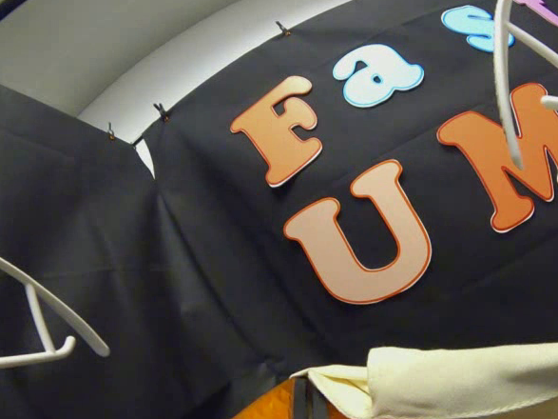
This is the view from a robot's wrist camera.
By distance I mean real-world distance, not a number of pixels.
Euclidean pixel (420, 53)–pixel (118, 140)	97.4 centimetres.
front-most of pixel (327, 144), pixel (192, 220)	Pixel (327, 144).
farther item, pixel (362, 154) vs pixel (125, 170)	Pixel (125, 170).
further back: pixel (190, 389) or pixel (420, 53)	Pixel (420, 53).
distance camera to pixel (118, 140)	92.7 centimetres.
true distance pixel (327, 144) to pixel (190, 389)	70.8 centimetres.
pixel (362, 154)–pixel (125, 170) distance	70.9 centimetres.
